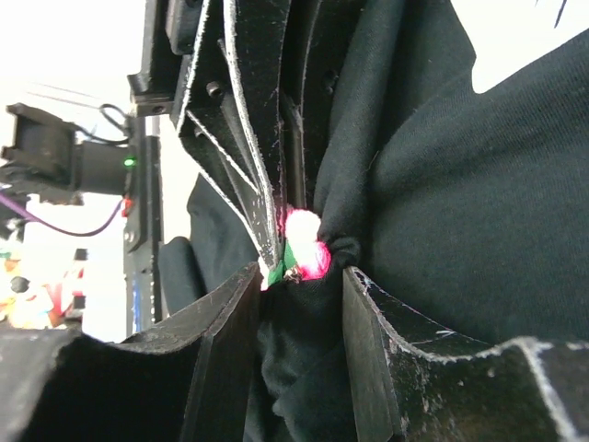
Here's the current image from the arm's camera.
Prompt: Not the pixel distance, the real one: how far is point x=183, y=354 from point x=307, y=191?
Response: 0.104 m

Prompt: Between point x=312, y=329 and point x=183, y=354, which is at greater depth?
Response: point x=312, y=329

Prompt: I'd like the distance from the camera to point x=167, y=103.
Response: 0.164 m

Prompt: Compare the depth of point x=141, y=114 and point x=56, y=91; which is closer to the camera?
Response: point x=141, y=114

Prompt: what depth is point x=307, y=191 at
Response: 0.153 m

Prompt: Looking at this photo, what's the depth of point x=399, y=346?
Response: 0.064 m

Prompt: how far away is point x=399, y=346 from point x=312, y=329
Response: 0.083 m

